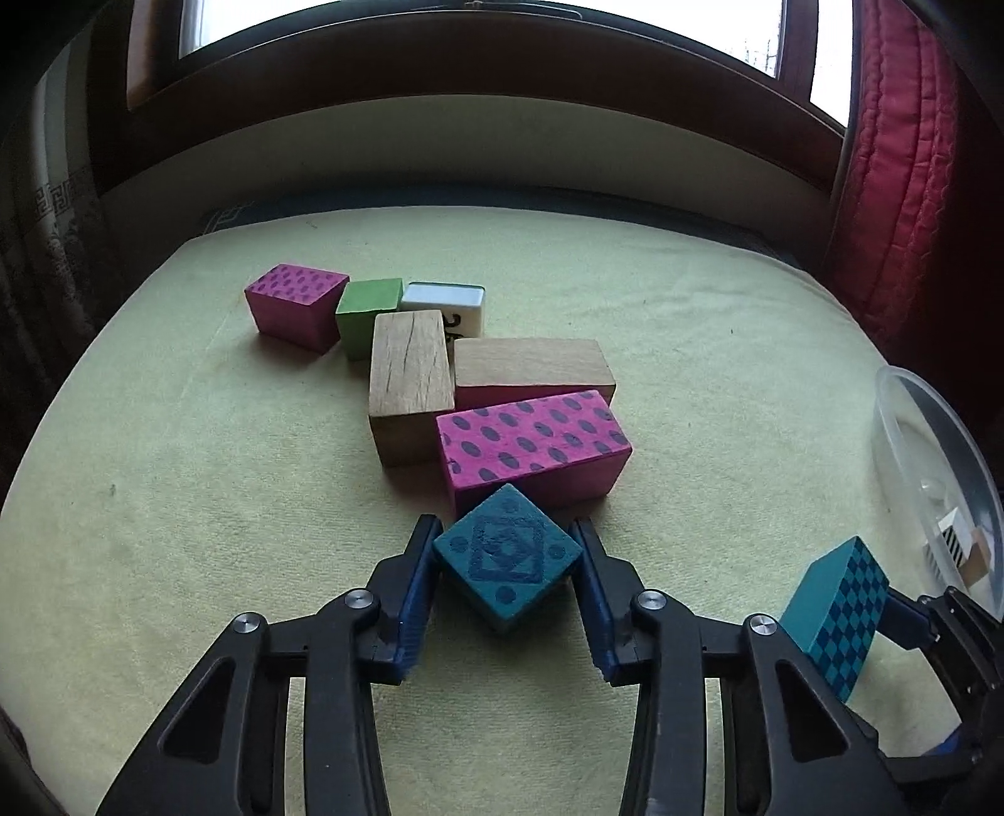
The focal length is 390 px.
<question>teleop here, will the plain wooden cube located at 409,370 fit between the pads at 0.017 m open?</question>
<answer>No.</answer>
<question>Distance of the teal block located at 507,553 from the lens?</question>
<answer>0.096 m.</answer>
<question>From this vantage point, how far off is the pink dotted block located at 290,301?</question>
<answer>0.160 m.</answer>
